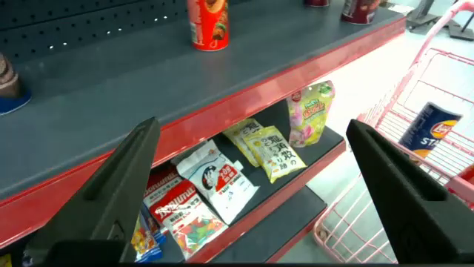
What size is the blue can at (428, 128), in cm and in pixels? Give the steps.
True span ≈ 11.1 cm
Edges: (412, 151), (444, 109)
Apparent span = √((444 - 412)² + (151 - 109)²) = 53 px
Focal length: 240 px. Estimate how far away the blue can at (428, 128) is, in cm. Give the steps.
Depth = focal length · true span / apparent span = 240 · 11.1 / 53 = 50.3 cm
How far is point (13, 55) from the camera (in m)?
0.40
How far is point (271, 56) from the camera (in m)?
0.39
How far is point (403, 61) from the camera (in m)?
2.24
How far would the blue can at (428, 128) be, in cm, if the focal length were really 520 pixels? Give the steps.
Depth = focal length · true span / apparent span = 520 · 11.1 / 53 = 108.9 cm
